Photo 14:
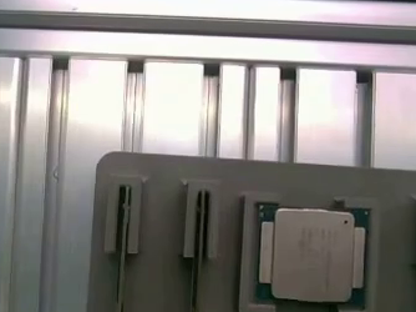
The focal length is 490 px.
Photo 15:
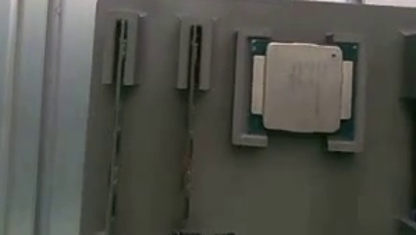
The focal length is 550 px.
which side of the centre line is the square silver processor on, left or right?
right

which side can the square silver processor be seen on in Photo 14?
right

